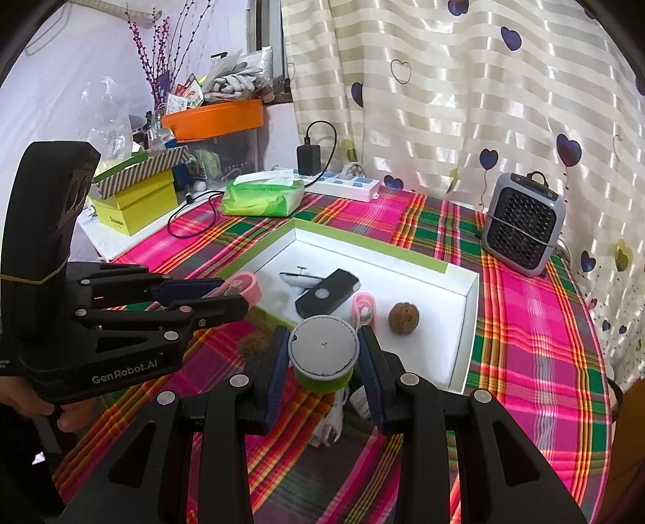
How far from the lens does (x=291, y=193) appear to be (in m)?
0.395

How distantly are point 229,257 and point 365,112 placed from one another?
1.283 feet

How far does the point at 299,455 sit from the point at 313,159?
511 millimetres

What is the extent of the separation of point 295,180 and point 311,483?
430 mm

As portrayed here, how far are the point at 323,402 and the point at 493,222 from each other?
327 millimetres

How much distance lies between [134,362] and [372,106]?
531 mm

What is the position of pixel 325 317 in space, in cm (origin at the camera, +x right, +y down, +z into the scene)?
(0.2, 2.4, 12.2)

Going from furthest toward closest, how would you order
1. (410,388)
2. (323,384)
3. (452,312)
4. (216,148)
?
1. (216,148)
2. (452,312)
3. (323,384)
4. (410,388)

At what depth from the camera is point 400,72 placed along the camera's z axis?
1.113 feet

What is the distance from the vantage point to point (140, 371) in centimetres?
8.0

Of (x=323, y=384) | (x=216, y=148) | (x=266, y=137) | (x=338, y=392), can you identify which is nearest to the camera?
(x=323, y=384)

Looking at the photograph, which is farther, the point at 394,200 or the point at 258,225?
the point at 394,200

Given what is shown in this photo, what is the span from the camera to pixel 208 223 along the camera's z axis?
403mm

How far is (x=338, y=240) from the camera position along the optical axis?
30.9 centimetres

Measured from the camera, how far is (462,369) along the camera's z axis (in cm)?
15.9

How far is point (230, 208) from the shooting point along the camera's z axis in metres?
0.407

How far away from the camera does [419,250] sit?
1.079 ft

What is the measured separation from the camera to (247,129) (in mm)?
528

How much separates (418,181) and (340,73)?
293 millimetres

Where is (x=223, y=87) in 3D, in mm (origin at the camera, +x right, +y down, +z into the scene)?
(-224, -419, 421)

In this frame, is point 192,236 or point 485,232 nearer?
point 485,232

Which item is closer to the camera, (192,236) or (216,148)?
(192,236)

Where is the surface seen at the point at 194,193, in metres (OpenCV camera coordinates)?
(-0.322, -0.194, 0.548)
